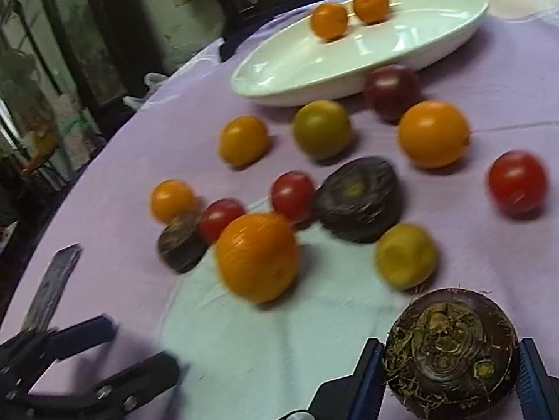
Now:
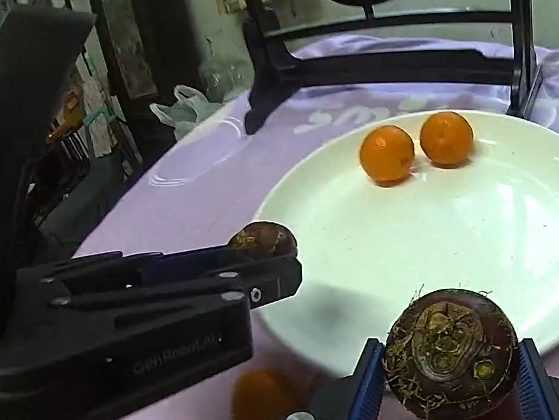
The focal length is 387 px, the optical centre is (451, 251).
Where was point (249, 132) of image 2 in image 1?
[224, 59]
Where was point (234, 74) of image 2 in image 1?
hidden
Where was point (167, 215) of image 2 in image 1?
[163, 116]
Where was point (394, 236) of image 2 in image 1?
[337, 59]
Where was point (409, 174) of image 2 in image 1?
[346, 34]
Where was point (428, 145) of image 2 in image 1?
[358, 10]
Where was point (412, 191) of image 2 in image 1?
[349, 40]
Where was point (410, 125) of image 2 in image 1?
[345, 7]
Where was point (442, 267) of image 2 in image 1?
[370, 60]
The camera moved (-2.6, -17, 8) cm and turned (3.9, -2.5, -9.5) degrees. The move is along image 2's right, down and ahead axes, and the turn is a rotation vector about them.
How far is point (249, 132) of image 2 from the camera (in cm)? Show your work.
In image 1: (224, 59)
Lens distortion: too large to triangulate
Estimated depth ≈ 43.6 cm
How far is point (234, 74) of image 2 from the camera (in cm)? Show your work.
In image 1: hidden, so can't triangulate
Estimated depth ≈ 119.5 cm
